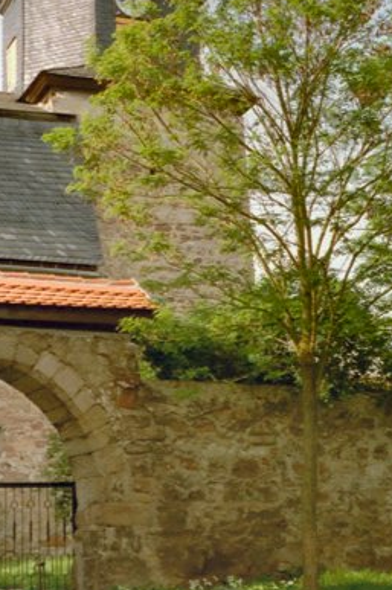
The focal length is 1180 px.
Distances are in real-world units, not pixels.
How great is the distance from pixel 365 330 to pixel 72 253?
9712mm

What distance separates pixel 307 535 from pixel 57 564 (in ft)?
22.8

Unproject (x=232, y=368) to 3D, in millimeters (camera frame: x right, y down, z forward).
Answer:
(371, 740, 12104)

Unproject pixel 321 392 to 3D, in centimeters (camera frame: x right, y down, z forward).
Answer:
(125, 97, 1198)

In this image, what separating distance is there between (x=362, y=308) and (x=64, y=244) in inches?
390

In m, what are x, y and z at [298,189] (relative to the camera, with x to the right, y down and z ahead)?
(0.90, -0.93, 10.33)

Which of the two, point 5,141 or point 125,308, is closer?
point 125,308

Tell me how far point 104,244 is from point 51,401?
9165 mm

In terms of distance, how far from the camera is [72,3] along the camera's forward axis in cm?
2360

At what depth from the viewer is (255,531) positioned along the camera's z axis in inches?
464

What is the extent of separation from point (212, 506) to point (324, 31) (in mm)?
4686

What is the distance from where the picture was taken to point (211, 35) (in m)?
10.2

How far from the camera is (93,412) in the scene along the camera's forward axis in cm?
1126

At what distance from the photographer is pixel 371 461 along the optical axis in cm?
1249

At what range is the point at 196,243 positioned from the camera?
21745mm

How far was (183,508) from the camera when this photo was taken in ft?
37.8

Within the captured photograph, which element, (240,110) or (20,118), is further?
(20,118)

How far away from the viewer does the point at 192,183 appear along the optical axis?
10.7m

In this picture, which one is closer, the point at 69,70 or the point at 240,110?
the point at 240,110

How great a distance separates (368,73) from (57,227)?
10.9 metres

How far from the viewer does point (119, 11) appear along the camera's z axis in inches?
923
